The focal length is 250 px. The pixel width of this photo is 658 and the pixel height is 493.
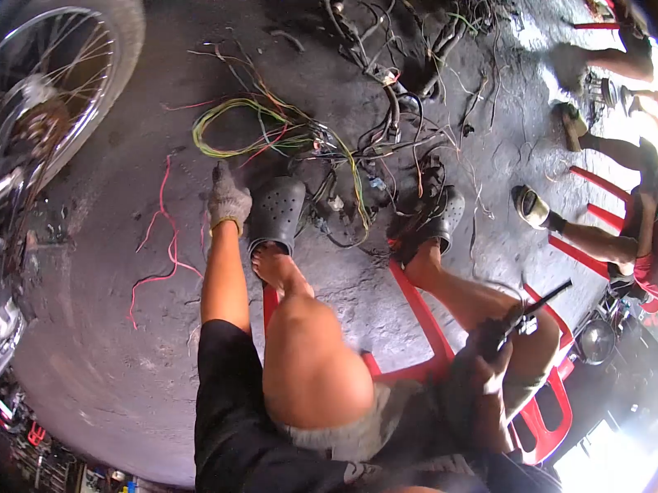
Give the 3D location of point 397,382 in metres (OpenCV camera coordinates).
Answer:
(0.113, 0.224, 0.361)

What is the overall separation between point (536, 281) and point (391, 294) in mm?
917

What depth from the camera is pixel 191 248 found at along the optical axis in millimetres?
605

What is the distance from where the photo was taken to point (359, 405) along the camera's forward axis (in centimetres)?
20.1

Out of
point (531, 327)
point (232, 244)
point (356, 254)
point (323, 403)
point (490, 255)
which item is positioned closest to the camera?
point (323, 403)

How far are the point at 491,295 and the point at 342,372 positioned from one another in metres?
0.40

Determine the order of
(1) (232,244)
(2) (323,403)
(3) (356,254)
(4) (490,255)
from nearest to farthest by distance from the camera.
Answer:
(2) (323,403)
(1) (232,244)
(3) (356,254)
(4) (490,255)

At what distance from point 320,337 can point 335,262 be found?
1.618ft

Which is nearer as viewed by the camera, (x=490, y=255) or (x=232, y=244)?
(x=232, y=244)

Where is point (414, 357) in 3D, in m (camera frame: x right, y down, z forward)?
(0.374, 0.483, 0.986)

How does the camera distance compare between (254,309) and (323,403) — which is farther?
(254,309)

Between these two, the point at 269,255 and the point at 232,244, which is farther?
the point at 269,255

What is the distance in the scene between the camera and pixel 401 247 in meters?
0.71

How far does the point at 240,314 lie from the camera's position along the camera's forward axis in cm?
33.4

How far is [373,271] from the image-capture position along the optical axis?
75.1 cm

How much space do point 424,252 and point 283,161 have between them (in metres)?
0.46

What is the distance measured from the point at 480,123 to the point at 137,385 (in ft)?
6.01

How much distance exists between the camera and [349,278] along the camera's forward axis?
746mm

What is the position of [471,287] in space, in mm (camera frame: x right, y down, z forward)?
(308, 88, 481)

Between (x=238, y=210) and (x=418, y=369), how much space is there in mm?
441

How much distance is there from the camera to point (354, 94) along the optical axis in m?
0.53

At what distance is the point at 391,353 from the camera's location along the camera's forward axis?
946mm

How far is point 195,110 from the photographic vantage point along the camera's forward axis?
46.0cm
